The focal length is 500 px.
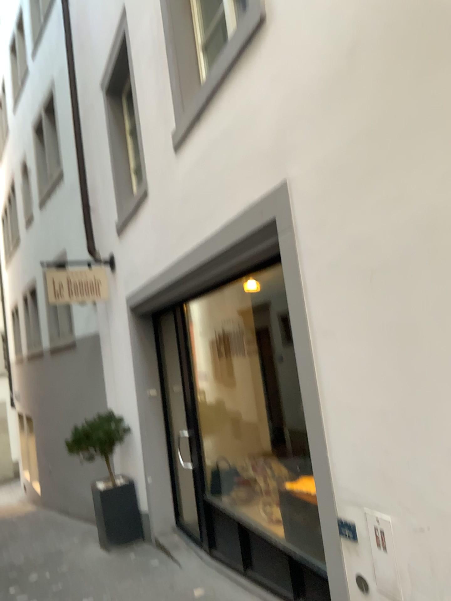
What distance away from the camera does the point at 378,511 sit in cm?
191

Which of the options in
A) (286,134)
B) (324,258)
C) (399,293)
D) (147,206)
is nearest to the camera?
(399,293)

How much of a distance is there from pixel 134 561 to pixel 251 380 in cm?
203

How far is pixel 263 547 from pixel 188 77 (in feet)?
11.3

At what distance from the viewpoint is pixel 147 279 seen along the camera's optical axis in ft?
14.9

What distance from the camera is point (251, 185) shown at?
8.71 feet

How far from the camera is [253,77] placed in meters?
2.54

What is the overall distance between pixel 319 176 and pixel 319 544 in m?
2.12

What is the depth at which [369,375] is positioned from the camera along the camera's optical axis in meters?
1.90

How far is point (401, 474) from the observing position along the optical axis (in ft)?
5.82

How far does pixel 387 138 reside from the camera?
171cm

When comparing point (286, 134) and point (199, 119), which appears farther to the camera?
point (199, 119)

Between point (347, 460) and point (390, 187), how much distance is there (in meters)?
1.10

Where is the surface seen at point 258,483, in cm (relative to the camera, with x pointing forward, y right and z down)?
(445, 30, 167)

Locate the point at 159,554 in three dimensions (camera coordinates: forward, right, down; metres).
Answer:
(4.87, -0.62, 2.51)

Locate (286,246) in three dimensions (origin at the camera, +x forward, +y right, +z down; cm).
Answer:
(238, 29, -22)

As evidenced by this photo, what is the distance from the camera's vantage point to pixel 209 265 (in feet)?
11.1

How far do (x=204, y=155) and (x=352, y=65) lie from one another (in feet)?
5.09

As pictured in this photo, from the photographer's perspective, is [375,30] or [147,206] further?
[147,206]

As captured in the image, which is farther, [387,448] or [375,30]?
[387,448]

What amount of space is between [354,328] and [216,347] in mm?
2920

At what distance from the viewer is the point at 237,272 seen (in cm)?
322

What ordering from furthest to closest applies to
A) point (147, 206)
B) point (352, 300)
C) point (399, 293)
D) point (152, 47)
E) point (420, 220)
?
point (147, 206) > point (152, 47) > point (352, 300) > point (399, 293) > point (420, 220)
